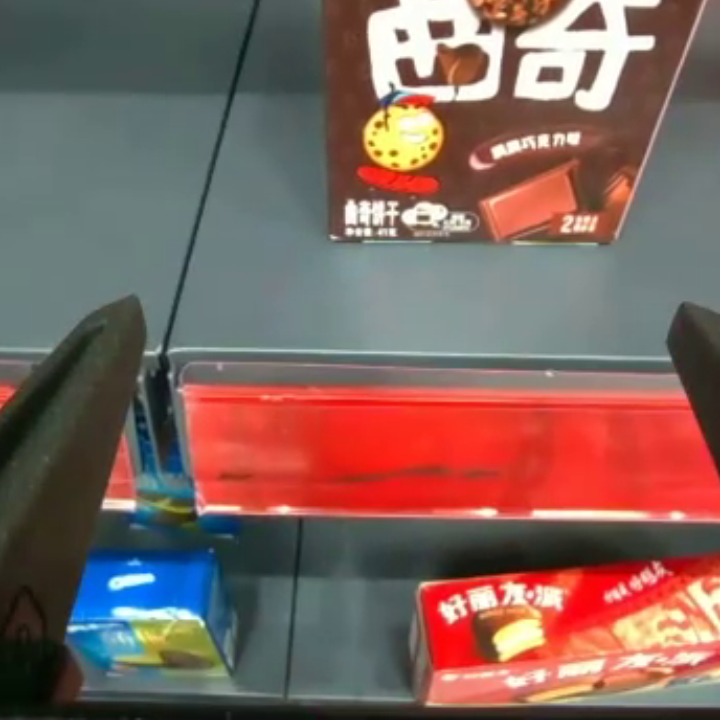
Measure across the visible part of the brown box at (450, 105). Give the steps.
True size ≈ 9.2 cm
Endpoints: (327, 105), (666, 105)
Size in pixels = 666 − 327 = 339 px
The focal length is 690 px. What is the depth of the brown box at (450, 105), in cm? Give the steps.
Depth = focal length × true size / size in pixels = 690 × 9.2 / 339 = 18.7 cm
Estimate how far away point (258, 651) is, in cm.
48.8
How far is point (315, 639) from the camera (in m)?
0.493
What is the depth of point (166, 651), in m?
0.439
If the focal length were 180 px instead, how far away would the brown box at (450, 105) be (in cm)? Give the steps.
Depth = focal length × true size / size in pixels = 180 × 9.2 / 339 = 4.9 cm
